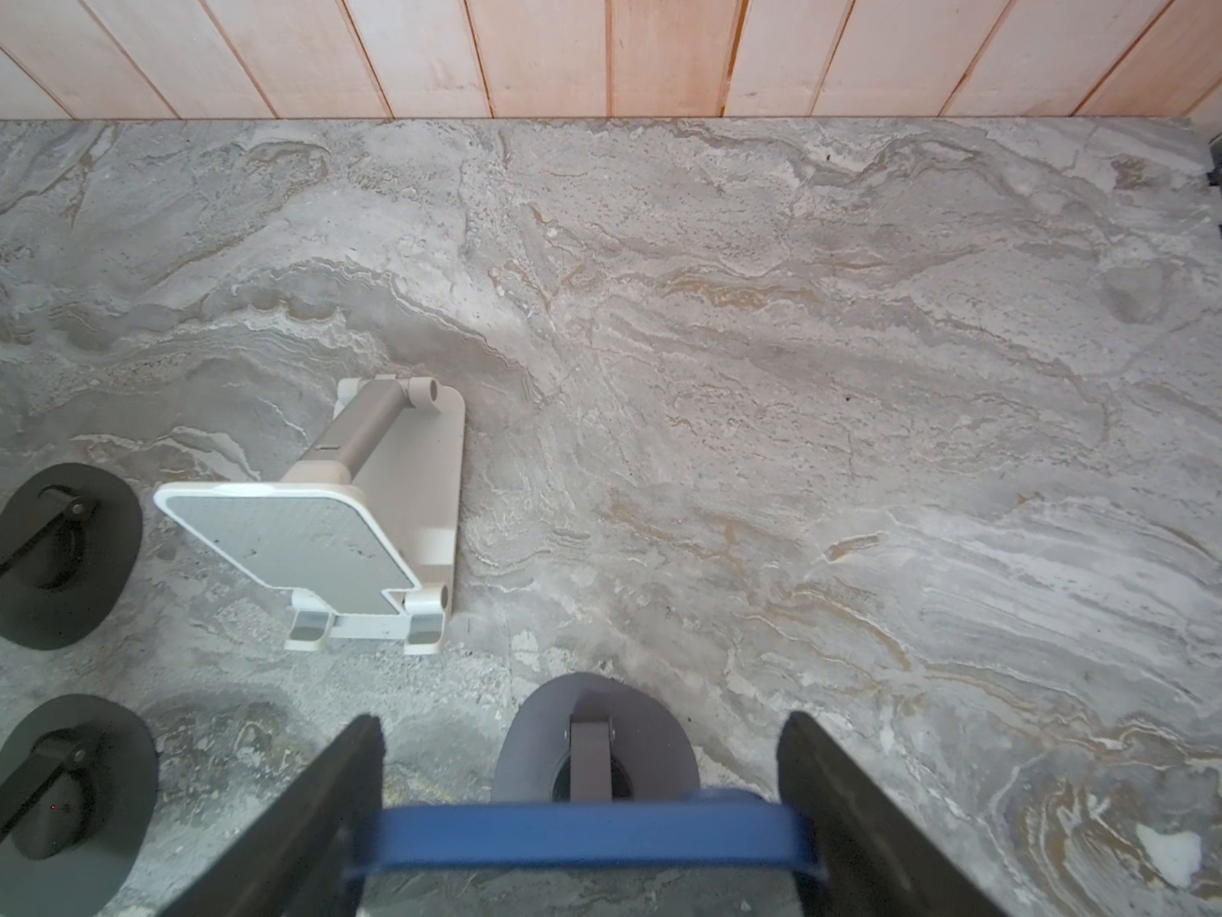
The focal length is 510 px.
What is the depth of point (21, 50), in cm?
30.2
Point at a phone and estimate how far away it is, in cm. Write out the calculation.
Location: (577, 834)
Opposite edges: (373, 832), (808, 831)
Apparent size = √((808 − 373)² + (832 − 831)²) = 435 px
True size ≈ 6.2 cm
Depth = focal length × true size / apparent size = 510 × 6.2 / 435 = 7.3 cm
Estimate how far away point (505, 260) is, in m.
0.275
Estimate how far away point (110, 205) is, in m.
0.307
